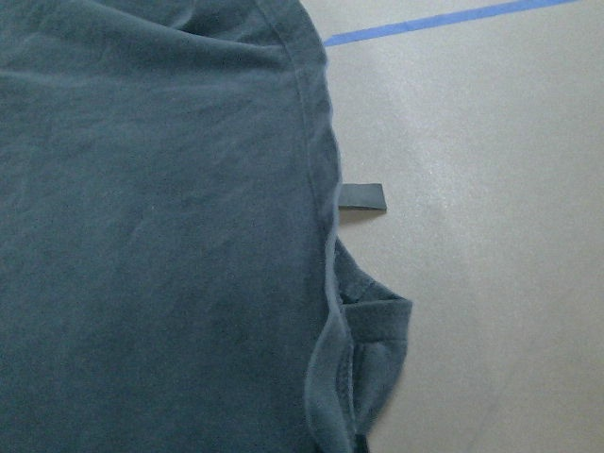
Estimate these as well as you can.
The point at <169, 320> and the point at <184, 145>: which of them is farther from the lens?
Answer:
point at <184, 145>
i need the depth for the point at <526, 291>
I need it in m. Leave out the unit.
Answer:
0.180
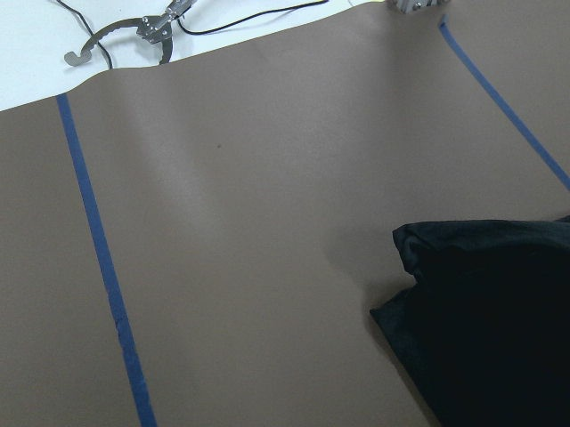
The point at <409, 210> and the point at <285, 356>: which of them is farther from the lens?
Answer:
point at <409, 210>
i need the depth for the point at <164, 308>
I need it in m. Leave out the unit.
Answer:
0.316
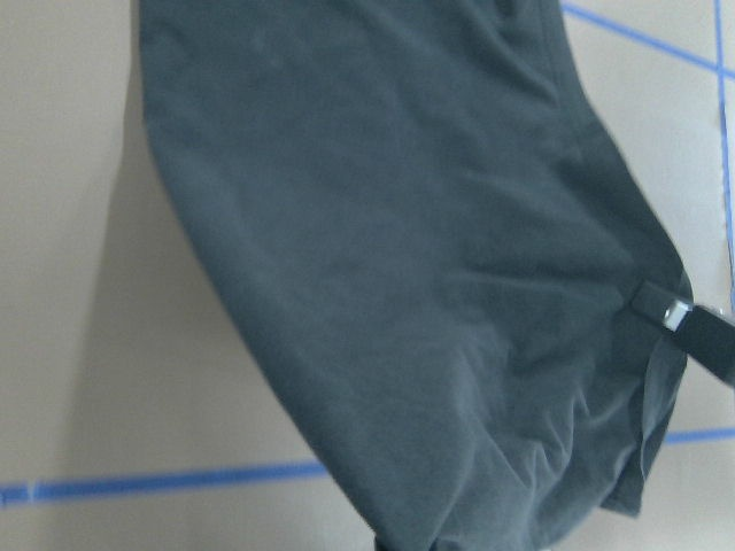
The point at <509, 289> and the point at <728, 87>: which of them is farther from the lens?
Answer:
point at <728, 87>
i need the depth for the point at <663, 419>
I need it in m. Leave out the unit.
Answer:
0.461
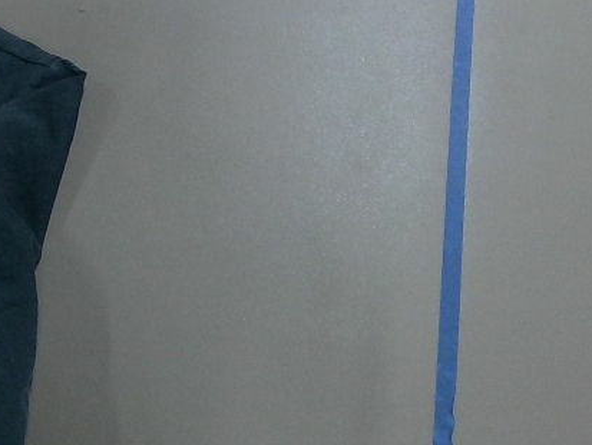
The point at <271, 65> and the point at <119, 412>: which of them is farther from the lens?
Answer:
point at <271, 65>
i need the depth for the point at <220, 81>
I need it in m. Leave out the unit.
Answer:
0.363
